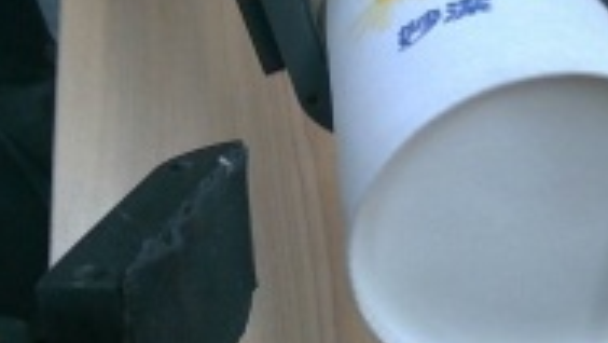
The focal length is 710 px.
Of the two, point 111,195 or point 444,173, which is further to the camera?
point 111,195

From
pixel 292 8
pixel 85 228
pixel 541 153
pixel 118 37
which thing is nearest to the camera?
pixel 541 153

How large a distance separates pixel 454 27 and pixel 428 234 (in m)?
0.030

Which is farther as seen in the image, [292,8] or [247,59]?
[247,59]

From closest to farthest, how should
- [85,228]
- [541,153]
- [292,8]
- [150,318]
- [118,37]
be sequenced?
1. [150,318]
2. [541,153]
3. [292,8]
4. [85,228]
5. [118,37]

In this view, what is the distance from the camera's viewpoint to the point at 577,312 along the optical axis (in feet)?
0.346

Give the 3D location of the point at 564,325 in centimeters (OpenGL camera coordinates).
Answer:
(4.1, -2.4, -10.6)

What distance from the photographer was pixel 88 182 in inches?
10.35

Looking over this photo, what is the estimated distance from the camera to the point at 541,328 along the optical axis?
107 mm

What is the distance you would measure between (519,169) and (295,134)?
0.537 feet

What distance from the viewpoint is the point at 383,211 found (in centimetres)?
9.8

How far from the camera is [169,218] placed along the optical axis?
0.078m

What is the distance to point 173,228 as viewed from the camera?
0.077m

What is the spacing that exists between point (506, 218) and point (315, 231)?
0.140 meters

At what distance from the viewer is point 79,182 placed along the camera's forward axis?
264 mm

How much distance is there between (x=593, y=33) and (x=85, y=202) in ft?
0.670

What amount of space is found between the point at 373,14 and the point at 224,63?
0.547ft

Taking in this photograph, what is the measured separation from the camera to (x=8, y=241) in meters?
0.329

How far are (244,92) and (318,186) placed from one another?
0.049 metres

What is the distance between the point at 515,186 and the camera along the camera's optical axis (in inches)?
3.79

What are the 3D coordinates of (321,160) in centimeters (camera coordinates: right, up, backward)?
(0.7, 0.4, -24.8)

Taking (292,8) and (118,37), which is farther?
(118,37)

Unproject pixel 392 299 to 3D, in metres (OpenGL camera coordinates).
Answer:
(0.013, -0.019, -0.104)
